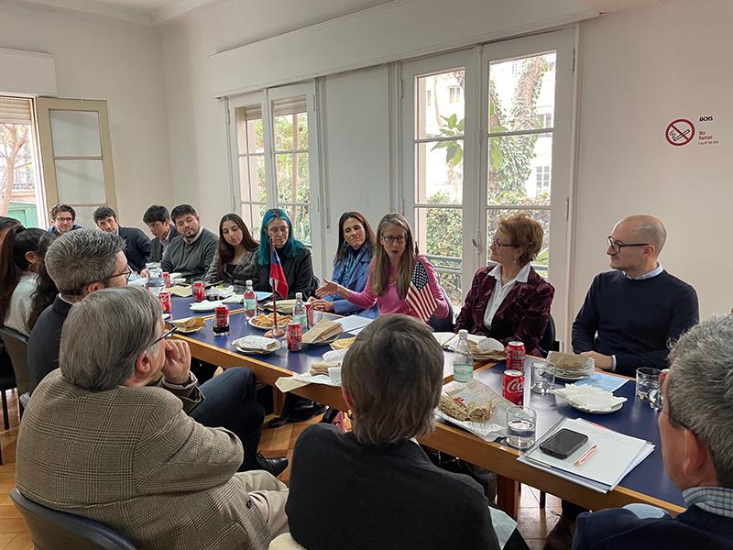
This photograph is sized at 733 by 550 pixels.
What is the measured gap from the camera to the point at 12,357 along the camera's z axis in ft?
8.02

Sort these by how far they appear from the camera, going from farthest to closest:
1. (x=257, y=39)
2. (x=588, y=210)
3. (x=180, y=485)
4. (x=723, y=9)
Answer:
(x=257, y=39) > (x=588, y=210) > (x=723, y=9) > (x=180, y=485)

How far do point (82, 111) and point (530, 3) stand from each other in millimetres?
4640

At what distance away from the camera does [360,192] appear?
179 inches

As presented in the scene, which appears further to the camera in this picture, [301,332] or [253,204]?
[253,204]

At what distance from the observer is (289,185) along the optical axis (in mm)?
5207

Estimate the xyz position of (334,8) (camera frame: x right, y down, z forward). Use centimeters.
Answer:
(-27, -223, 440)

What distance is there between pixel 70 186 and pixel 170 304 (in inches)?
133

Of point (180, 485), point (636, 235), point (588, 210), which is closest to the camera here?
point (180, 485)

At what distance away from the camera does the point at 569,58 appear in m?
3.19

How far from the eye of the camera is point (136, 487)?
1.10 meters

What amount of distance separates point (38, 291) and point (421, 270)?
6.18 feet

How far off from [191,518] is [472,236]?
303cm

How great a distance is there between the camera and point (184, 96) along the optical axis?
6.09m

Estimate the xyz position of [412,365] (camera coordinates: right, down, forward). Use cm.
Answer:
(9, 18, 104)

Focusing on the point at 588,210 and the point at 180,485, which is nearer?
the point at 180,485

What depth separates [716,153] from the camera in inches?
109

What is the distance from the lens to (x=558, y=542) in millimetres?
1956

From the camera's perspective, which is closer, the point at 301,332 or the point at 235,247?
the point at 301,332

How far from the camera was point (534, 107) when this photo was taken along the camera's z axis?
3.42m

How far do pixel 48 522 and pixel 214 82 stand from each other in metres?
5.33

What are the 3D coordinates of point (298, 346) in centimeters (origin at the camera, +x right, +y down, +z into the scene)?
(-30, 31, 229)

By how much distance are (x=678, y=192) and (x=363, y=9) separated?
2.71 metres
